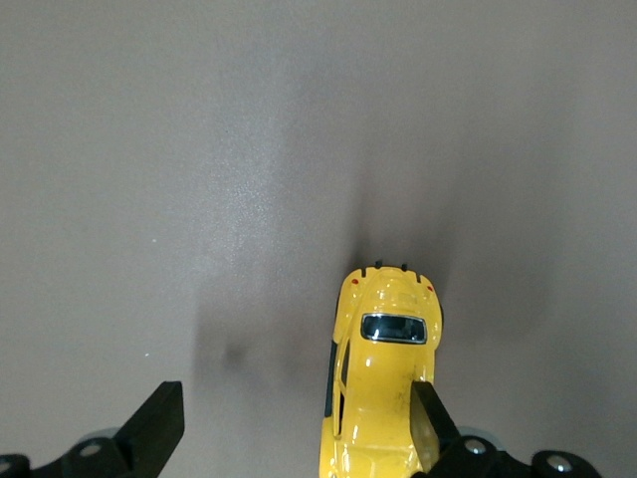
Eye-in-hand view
**How far above or below the gripper's pointing line is the car located at (378, 388) in the wrist camera image? Answer in a sentence.**
Looking through the wrist camera, the vertical separation between the gripper's forward line and the car located at (378, 388) is 0.006 m up.

**Where along the depth axis is the car located at (378, 388), counting from the camera? Answer in a sentence.**
The camera depth at the car located at (378, 388) is 0.151 m.

